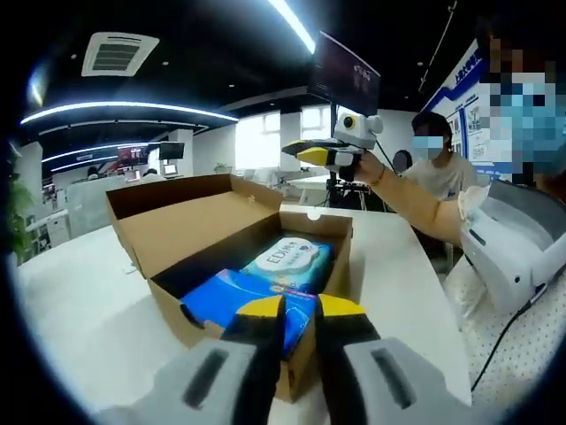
[request] Report the depth value at the blue soft pack at (x=217, y=297).
[reply] 16 cm
[request] Report the depth value at the point at (x=290, y=94).
[reply] 354 cm
[request] Report the depth value at the shoe box at (x=231, y=257).
[reply] 25 cm
[request] Report the depth value at the point at (x=168, y=80).
[reply] 196 cm
[request] Report the depth value at the point at (x=194, y=280).
[reply] 18 cm
